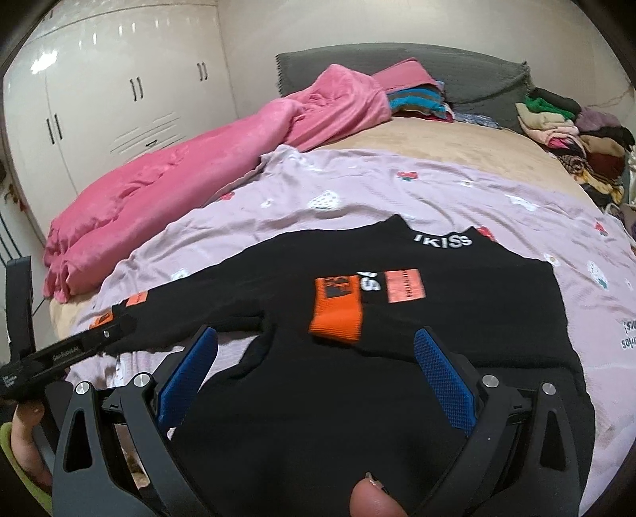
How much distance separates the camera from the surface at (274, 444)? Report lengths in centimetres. 15.5 cm
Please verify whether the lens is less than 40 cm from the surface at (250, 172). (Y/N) N
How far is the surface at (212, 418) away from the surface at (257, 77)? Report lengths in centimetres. 280.7 cm
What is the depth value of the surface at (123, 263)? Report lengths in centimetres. 36.4 cm
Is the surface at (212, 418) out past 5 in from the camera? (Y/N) Y
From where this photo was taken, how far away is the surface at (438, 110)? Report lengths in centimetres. 120.6 cm
